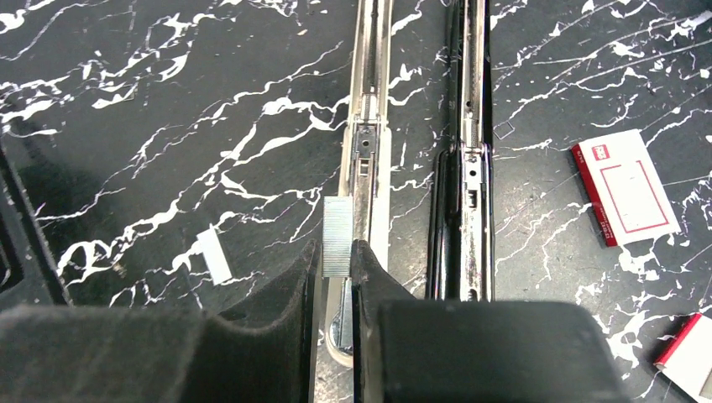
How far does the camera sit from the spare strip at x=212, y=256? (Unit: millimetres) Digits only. 231
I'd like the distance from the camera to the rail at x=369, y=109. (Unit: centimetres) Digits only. 23.0
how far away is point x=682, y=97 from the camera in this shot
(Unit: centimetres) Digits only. 24.6
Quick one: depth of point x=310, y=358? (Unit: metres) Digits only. 0.093
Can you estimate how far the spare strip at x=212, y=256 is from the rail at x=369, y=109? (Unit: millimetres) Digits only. 137
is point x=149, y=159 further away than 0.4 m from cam no
